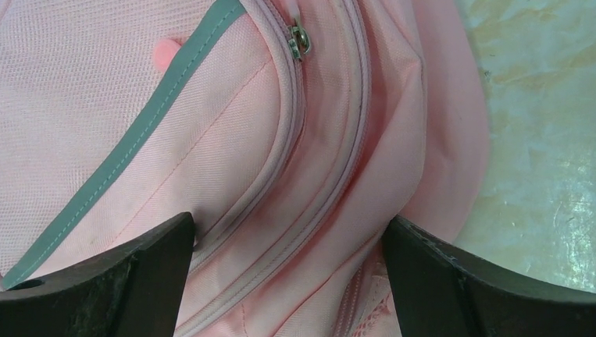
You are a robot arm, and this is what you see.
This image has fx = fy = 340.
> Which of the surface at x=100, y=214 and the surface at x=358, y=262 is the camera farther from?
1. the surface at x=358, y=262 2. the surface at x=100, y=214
2. the surface at x=100, y=214
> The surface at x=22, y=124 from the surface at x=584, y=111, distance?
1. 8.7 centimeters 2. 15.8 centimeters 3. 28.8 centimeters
3. 28.8 centimeters
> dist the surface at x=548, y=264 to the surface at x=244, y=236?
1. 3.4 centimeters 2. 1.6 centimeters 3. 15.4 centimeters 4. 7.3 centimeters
3. 15.4 centimeters
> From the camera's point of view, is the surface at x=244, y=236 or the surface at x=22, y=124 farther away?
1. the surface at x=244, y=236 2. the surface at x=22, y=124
2. the surface at x=22, y=124
